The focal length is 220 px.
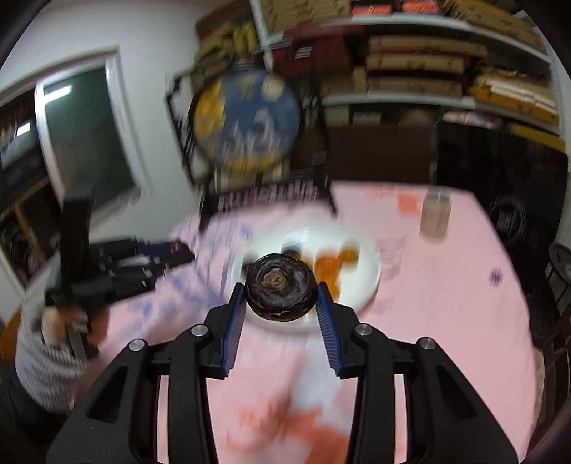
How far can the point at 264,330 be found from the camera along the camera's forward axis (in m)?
0.30

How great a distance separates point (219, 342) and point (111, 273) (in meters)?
0.14

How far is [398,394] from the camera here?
0.562 ft

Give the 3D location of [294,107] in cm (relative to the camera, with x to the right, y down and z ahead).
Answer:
(2.9, -31.9, 49.0)

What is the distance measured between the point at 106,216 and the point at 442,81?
6.772 feet

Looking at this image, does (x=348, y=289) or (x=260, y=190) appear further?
(x=260, y=190)

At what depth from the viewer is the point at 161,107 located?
3.772 ft

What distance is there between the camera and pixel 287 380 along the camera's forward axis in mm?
226

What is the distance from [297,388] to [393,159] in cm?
115.2

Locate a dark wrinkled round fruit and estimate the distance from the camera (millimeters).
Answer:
[280,291], 115 millimeters

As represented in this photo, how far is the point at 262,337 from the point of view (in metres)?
0.29

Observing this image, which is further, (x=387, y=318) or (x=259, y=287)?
(x=387, y=318)

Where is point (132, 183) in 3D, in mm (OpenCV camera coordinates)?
(-1012, -334, 1208)

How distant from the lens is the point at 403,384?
18.0 cm

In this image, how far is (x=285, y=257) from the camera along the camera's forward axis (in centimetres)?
12.7

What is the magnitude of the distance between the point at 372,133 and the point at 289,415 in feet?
3.95

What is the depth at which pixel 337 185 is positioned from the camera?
0.69 meters

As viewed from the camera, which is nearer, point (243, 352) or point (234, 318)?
point (234, 318)
